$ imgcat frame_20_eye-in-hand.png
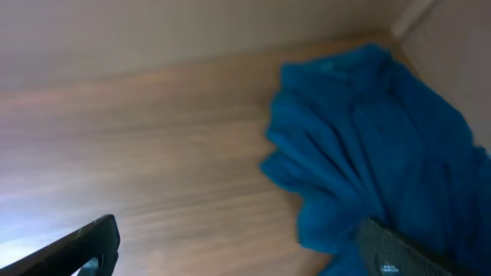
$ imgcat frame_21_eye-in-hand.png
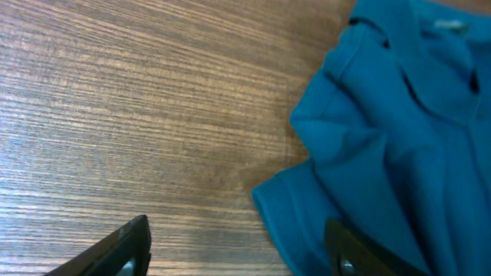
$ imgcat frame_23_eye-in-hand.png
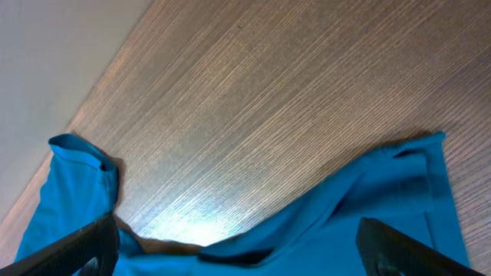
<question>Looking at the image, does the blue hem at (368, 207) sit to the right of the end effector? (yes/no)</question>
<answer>Yes.</answer>
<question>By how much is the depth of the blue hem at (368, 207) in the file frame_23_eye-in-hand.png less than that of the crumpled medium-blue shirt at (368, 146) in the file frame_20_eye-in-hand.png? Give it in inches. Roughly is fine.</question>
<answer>6 inches.</answer>
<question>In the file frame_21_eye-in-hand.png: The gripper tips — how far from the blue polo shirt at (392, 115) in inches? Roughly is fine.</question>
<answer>Around 5 inches.</answer>
